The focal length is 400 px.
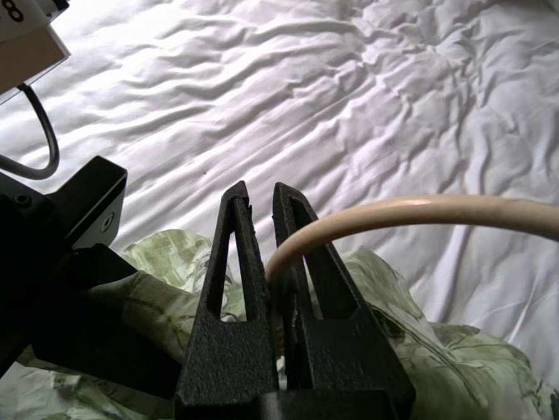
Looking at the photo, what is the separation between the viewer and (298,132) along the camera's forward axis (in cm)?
59.9

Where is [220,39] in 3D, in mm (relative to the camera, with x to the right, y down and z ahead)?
(-93, -266, 622)

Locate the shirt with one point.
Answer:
[456,347]

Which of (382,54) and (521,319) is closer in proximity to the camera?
(521,319)

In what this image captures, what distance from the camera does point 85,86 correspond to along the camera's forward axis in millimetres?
554

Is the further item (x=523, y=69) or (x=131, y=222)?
(x=523, y=69)

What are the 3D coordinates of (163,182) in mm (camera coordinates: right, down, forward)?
(-160, -37, 535)

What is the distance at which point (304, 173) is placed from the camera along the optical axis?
0.580 metres

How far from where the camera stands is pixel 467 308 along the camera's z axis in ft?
1.823

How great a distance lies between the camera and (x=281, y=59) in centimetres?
63.1

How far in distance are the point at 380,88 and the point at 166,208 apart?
1.247ft

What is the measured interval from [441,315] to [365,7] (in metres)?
0.504

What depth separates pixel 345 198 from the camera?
57.7 cm

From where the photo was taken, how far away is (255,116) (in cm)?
59.4

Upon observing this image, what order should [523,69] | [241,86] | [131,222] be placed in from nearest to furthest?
1. [131,222]
2. [241,86]
3. [523,69]

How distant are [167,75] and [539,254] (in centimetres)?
58.8

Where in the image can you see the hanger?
(425, 210)

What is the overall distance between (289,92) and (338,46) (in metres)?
0.125

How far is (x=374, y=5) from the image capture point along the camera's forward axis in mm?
702
